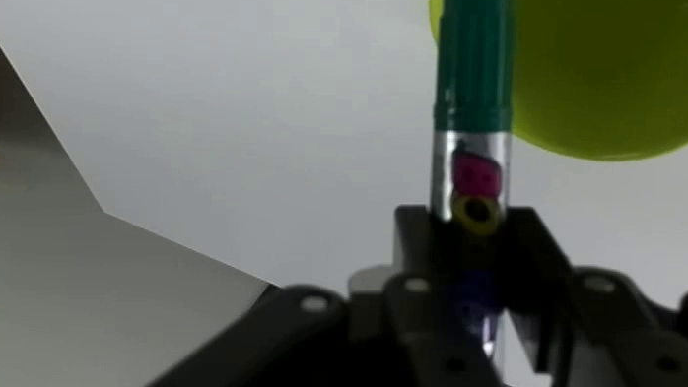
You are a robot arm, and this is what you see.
Check which of the surface at (347,227) and the marker near (473,58) is farther from the camera. Format: JSON
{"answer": "surface at (347,227)"}
Camera distance of the mug near (607,48)? I need it in millimeters. Format: JSON
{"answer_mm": 251}
Which object, the surface at (101,291) or the surface at (582,386), has more distance to the camera? Format: JSON
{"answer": "surface at (101,291)"}
Work out how far the surface at (217,268) is from the camera's viewpoint. I need it in millimeters. Format: JSON
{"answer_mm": 1107}
Tell me if the surface at (44,28) is nearer to the camera than 1000 mm. Format: JSON
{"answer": true}
Is it the case that the surface at (374,254) lies farther from the camera than the surface at (158,227)? Format: JSON
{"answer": false}
Compute the norm of the vector from the surface at (374,254) to the marker near (473,58). I need it in millimeters. Format: JSON
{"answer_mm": 395}
